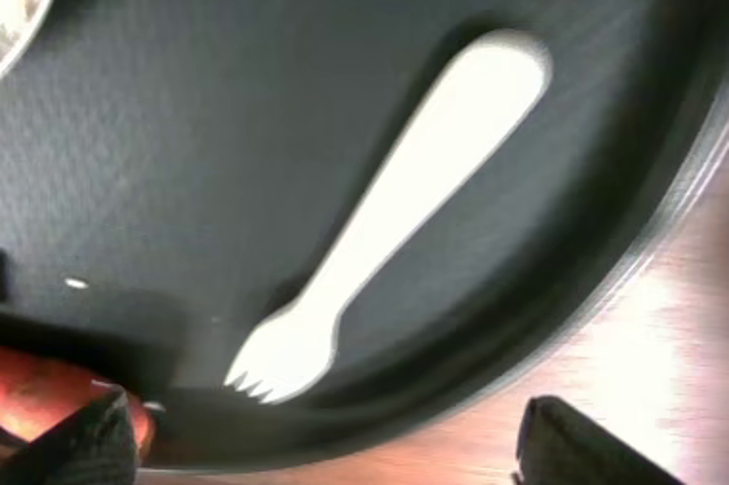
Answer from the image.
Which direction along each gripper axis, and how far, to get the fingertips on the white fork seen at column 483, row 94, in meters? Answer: 0.042 m right; 0.027 m up; 0.094 m forward
